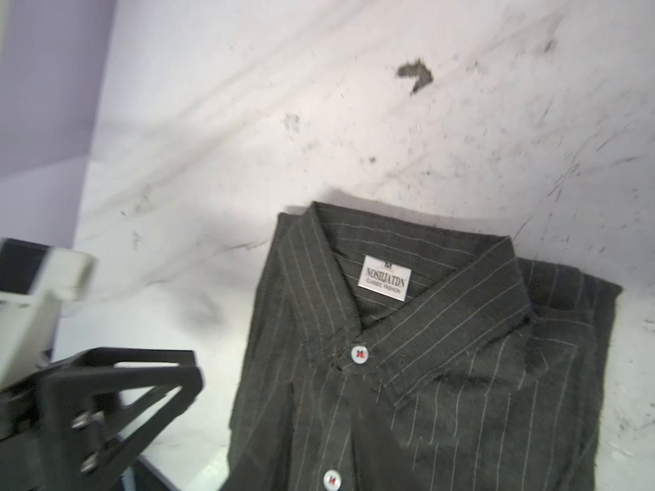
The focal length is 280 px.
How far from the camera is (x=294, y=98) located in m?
0.278

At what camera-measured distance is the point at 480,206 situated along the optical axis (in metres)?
0.204

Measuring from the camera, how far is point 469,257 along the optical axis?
17.9 centimetres

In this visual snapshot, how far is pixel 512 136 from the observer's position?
0.198 meters

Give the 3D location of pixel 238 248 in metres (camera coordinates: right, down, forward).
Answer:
(-0.098, 0.003, 0.297)

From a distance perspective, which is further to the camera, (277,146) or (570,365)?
(277,146)

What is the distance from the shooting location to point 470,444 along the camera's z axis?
0.169 m

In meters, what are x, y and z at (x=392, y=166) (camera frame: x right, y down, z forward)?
(0.054, -0.063, 0.232)

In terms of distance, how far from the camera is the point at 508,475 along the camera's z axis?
0.533 ft

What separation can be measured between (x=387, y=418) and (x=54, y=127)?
61.2 centimetres

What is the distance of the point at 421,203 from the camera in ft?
0.724

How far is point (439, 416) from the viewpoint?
0.172m

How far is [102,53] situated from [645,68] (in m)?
0.685

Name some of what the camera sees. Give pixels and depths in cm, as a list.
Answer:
- button placket (341, 434): 18.6 cm

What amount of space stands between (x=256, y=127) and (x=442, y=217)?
21.1cm

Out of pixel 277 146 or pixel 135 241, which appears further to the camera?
pixel 135 241

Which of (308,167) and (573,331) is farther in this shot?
(308,167)

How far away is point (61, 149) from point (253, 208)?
1.341ft
